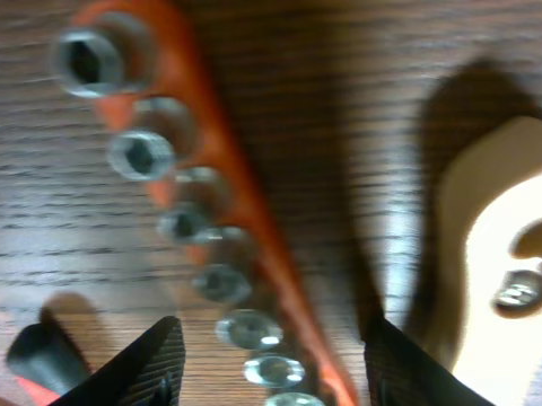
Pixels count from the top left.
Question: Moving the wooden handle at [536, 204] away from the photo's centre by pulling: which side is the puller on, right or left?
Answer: right

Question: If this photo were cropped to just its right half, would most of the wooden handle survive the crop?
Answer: yes

